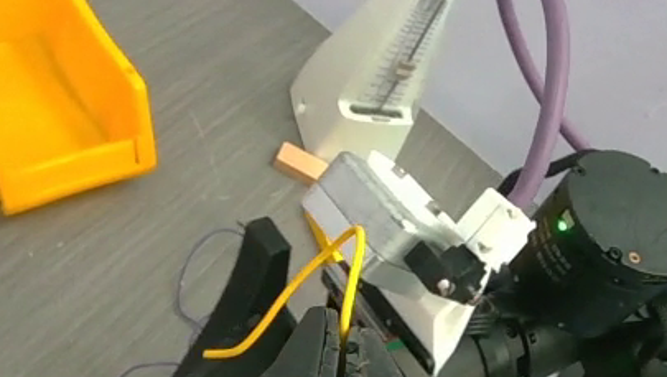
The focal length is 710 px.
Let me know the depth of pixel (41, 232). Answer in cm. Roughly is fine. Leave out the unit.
52

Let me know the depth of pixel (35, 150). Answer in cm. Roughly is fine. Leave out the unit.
56

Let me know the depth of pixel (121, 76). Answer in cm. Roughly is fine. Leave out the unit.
54

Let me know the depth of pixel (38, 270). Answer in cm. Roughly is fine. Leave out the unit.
50

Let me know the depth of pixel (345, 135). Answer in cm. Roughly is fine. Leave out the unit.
66

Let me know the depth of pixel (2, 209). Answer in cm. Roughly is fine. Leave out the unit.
52

